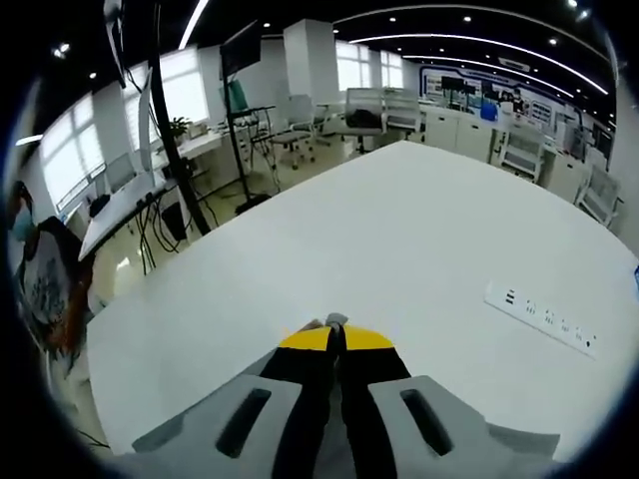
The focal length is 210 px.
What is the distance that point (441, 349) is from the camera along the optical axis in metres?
0.179

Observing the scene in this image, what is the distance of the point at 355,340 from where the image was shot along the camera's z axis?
0.094m

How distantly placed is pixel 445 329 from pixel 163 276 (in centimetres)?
44.8

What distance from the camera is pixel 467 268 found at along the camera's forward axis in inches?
10.25

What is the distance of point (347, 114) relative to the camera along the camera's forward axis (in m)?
2.196

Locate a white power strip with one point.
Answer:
(544, 321)

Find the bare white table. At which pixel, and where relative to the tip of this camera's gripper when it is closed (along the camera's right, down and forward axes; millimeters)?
(399, 239), offset (99, -46, 196)

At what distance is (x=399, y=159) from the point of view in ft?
2.031

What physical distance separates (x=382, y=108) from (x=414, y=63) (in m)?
5.520

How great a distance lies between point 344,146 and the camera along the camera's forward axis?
3.269m

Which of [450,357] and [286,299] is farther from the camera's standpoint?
[286,299]

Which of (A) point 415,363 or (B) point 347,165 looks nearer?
(A) point 415,363

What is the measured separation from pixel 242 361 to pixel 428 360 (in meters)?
0.200

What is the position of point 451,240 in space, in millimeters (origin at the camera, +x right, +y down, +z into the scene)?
(201, 12, 310)

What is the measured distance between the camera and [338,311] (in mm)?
235

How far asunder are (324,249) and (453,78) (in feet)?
19.068

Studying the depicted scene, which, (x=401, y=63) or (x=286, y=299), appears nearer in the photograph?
(x=286, y=299)

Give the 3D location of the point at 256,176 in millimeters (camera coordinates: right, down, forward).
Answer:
(-976, -759, 2588)

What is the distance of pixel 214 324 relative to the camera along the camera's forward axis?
0.223m
